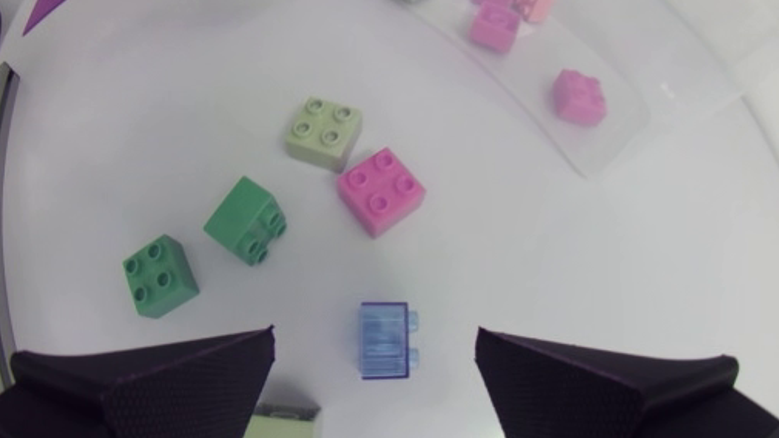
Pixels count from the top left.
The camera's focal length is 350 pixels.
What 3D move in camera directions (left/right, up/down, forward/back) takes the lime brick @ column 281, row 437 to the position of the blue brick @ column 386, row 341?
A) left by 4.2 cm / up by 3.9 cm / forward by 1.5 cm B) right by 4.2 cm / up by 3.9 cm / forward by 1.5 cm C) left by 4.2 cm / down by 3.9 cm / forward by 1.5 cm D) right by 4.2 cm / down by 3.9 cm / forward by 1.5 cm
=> B) right by 4.2 cm / up by 3.9 cm / forward by 1.5 cm
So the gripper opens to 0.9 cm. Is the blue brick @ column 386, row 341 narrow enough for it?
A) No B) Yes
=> A) No
